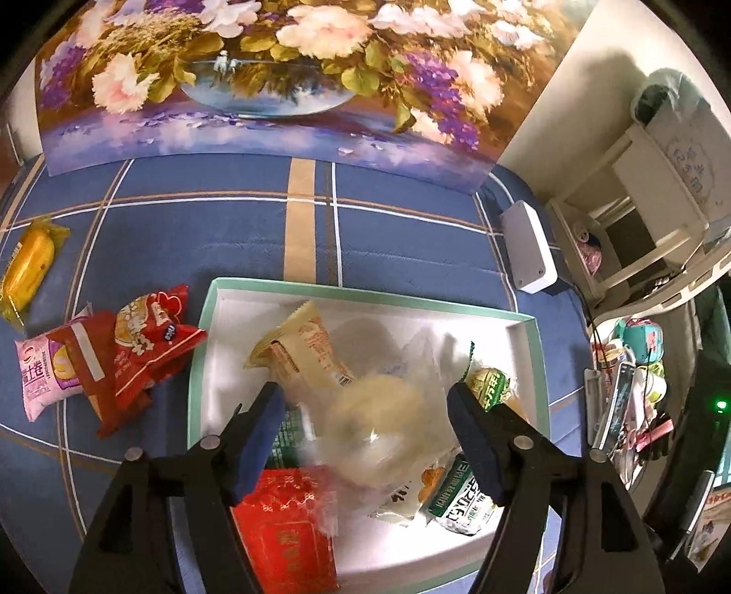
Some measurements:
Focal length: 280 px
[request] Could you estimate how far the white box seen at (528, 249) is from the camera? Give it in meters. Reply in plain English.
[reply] The z-distance from the camera to the white box seen at (528, 249) is 0.290 m.
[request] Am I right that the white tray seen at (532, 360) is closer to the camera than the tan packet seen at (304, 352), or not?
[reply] no
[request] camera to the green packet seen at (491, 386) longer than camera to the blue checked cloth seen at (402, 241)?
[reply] no
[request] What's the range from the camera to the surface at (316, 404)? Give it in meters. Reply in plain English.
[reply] The camera's distance to the surface at (316, 404) comes out to 0.146 m.
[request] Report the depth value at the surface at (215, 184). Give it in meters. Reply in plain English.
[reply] Seen from the camera, the surface at (215, 184) lies at a depth of 0.220 m.
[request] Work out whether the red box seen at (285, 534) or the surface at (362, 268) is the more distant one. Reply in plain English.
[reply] Between the red box seen at (285, 534) and the surface at (362, 268), the one lying at greater depth is the surface at (362, 268).
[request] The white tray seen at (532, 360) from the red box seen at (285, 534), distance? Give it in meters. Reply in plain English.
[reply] Measured point to point, the white tray seen at (532, 360) and the red box seen at (285, 534) are 0.264 m apart.
